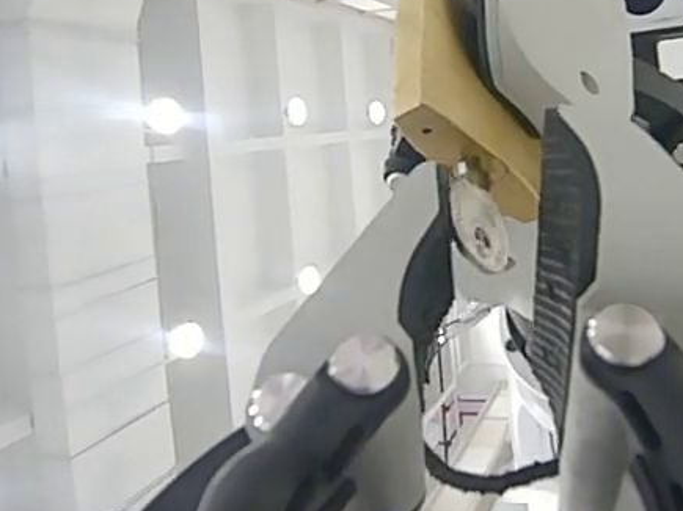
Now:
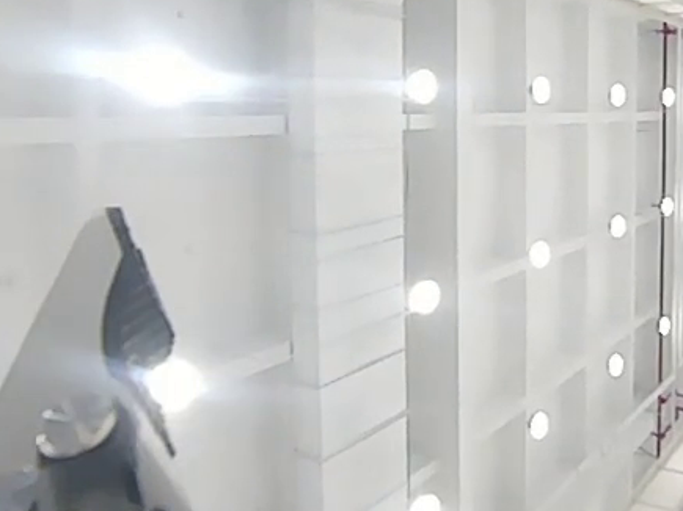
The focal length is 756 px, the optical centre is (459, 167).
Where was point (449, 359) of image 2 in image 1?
[221, 404]
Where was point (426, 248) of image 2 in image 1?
[183, 289]
